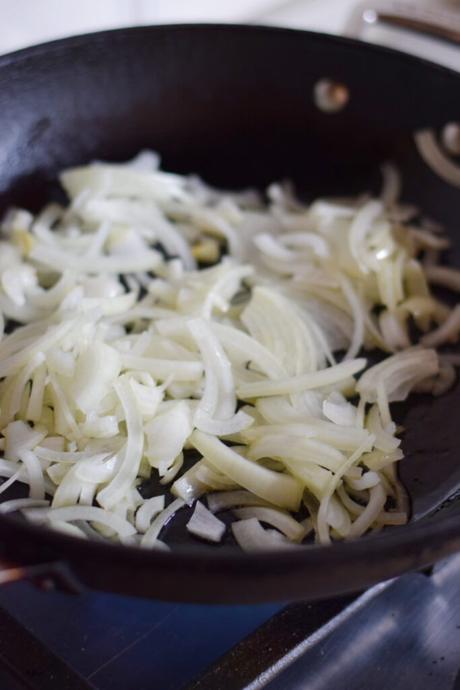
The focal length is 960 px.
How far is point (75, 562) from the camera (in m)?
0.311
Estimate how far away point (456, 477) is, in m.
0.423
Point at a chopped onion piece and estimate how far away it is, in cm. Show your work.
Position in the image: (248, 472)
Opposite edges: (192, 437), (299, 502)
Size in pixels = √((299 − 192)² + (502 − 437)²) = 125 px
Actual size ≈ 5.2 cm
Depth = focal length × actual size ÷ size in pixels = 960 × 5.2 ÷ 125 = 39.9 cm
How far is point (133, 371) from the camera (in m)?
0.429
